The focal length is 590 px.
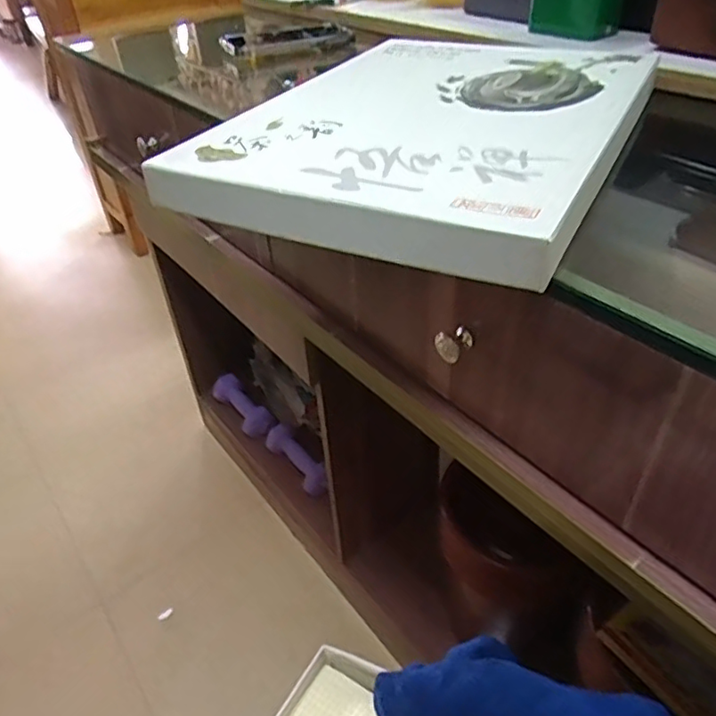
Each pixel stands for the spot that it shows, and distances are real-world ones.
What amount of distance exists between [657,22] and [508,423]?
42.5 cm

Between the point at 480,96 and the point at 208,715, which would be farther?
the point at 208,715

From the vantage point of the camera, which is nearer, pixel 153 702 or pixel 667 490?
pixel 667 490

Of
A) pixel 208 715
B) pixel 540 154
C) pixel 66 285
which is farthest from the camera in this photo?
pixel 66 285

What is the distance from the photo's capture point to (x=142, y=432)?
4.746 ft

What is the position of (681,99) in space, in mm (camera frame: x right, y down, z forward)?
(288, -230, 526)

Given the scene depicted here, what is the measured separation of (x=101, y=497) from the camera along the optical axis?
1298mm

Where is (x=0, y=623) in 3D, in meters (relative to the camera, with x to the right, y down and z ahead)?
(-0.659, 0.490, 1.088)

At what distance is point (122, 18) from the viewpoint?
1.748m

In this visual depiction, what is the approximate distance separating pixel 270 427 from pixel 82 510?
0.452m

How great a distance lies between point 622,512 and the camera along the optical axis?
0.371 metres

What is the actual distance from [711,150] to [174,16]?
180.4 cm

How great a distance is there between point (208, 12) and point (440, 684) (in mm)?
2079

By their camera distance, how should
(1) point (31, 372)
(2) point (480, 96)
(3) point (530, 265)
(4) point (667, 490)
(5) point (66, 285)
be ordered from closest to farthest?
(3) point (530, 265), (4) point (667, 490), (2) point (480, 96), (1) point (31, 372), (5) point (66, 285)

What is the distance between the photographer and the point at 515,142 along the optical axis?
388 millimetres

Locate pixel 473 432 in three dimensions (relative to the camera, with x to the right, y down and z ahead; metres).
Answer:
(0.088, 0.057, 0.450)

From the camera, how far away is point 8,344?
1785mm

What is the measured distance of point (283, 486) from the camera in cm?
117.6

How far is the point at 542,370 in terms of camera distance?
0.371 metres

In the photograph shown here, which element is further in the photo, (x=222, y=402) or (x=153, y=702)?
(x=222, y=402)

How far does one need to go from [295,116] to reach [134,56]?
1720 mm

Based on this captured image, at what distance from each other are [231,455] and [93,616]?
0.413 meters

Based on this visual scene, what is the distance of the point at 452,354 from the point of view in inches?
16.12
